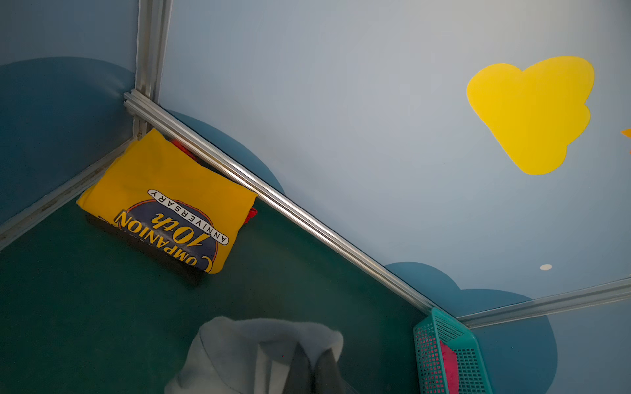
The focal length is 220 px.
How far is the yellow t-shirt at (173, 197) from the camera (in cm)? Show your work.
Physical size ≈ 17.4 cm
Endpoints: (144, 243), (197, 162)
Size in pixels = √((197 − 144)² + (243 − 162)²) = 97 px
Depth = focal length × physical size ÷ size in pixels = 220 × 17.4 ÷ 97 = 39.5 cm
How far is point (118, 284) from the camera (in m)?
0.372
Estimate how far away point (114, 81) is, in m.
0.395
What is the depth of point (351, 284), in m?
0.689
